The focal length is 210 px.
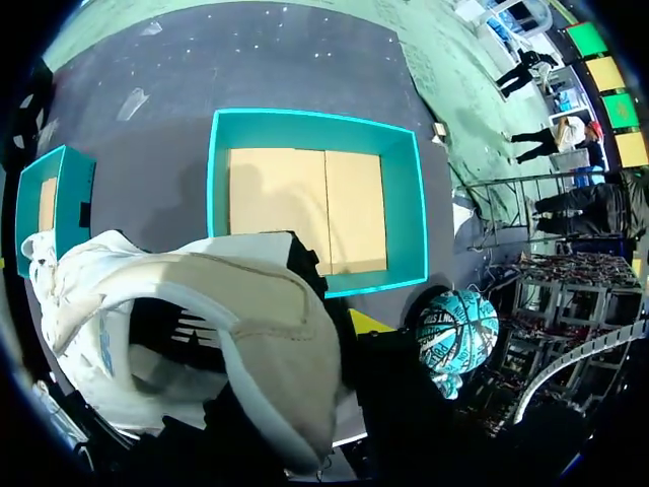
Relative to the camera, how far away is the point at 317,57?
4.186 feet

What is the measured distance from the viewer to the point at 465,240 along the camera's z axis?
1.731m

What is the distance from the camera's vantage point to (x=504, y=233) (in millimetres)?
1988

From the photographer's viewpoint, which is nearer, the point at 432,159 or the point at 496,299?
the point at 432,159

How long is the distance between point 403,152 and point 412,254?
0.215 metres

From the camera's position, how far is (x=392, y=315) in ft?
1.700

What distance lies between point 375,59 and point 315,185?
186.1cm

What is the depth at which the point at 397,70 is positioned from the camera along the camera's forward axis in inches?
60.65

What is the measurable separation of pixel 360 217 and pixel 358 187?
7.0cm

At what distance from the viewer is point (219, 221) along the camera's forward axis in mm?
312

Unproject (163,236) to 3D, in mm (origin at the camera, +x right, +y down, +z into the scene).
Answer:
(-345, 7, 352)

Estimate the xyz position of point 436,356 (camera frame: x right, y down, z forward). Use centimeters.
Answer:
(24.4, 28.0, 38.7)

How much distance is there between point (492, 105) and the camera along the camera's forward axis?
2.105 metres

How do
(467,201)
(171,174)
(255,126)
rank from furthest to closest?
1. (467,201)
2. (171,174)
3. (255,126)

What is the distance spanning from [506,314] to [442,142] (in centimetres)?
236.1

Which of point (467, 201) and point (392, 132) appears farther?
point (467, 201)

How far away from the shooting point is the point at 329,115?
12.73 inches

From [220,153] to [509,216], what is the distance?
3045mm

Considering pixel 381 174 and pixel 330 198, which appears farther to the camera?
pixel 381 174

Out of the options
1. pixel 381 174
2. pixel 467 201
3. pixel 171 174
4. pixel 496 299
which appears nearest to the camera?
pixel 171 174

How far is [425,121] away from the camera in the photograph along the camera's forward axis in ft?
5.289

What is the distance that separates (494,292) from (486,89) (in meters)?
2.964

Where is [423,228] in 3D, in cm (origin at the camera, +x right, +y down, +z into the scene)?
(17.9, -0.9, 38.3)
